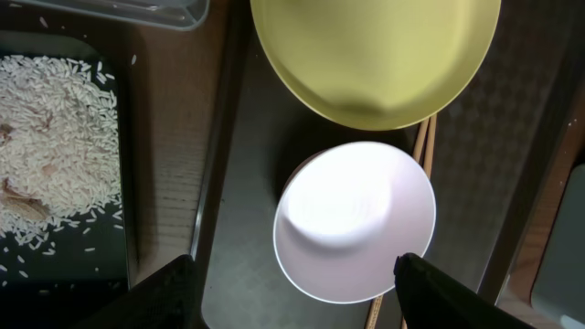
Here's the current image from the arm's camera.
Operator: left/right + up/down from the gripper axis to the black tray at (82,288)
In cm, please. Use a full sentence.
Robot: To face the black tray at (82,288) head-on, the hand should translate 16.0 cm to the left and 11.0 cm down.
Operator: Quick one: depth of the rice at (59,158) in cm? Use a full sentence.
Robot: The camera's distance to the rice at (59,158) comes out to 19.5 cm.
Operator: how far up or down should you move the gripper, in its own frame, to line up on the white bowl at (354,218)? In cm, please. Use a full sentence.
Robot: The up/down move of the end effector in its own frame that lines it up with the white bowl at (354,218) is 8.1 cm down.
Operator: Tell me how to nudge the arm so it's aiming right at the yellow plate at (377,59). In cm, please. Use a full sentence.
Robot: Depth aside, aligning with the yellow plate needs a move of 6.4 cm to the right and 4.4 cm up.
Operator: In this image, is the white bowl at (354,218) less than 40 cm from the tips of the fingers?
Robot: Yes
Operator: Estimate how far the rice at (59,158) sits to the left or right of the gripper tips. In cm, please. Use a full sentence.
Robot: The TCP must translate sideways to align with the rice at (59,158), by 15.5 cm to the left.
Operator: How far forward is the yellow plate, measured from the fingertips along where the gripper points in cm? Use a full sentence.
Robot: In the pointing direction, the distance still to close between the jaws and the yellow plate is 17.1 cm.
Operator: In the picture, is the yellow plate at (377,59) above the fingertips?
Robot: Yes.
